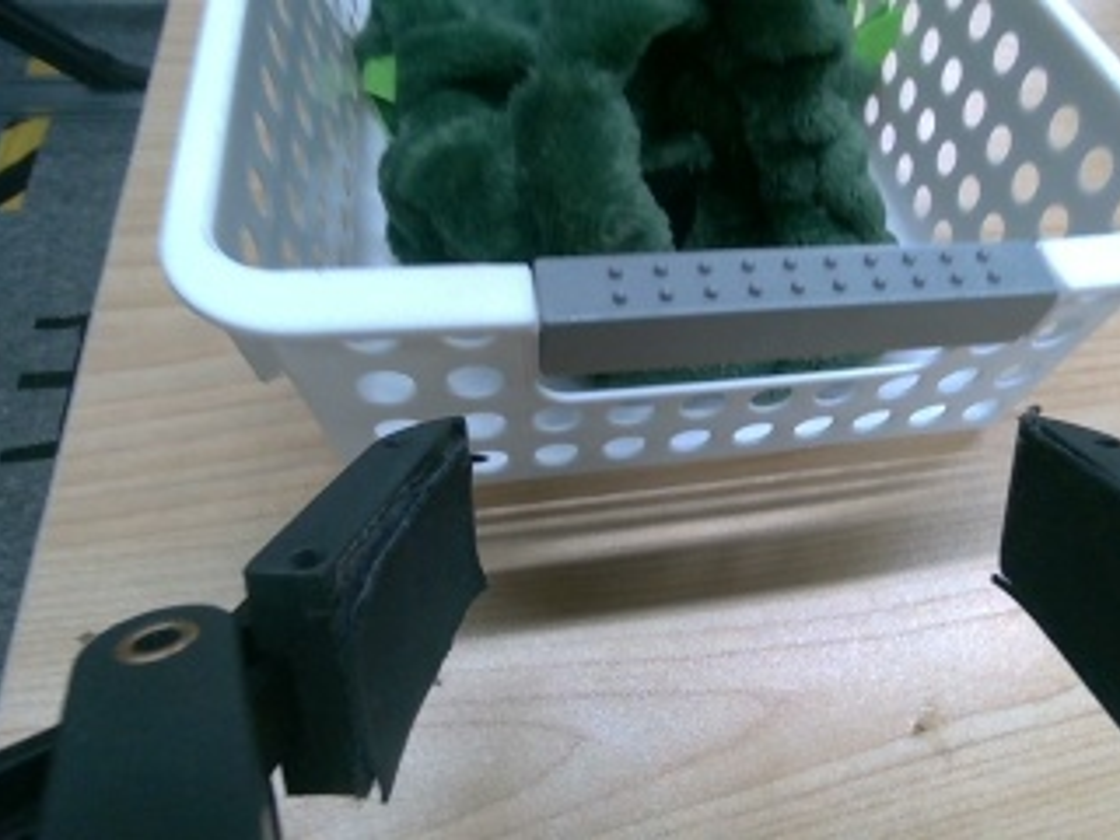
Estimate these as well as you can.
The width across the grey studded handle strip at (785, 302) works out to 0.7in.
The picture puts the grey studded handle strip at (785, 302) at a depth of 4.2in.
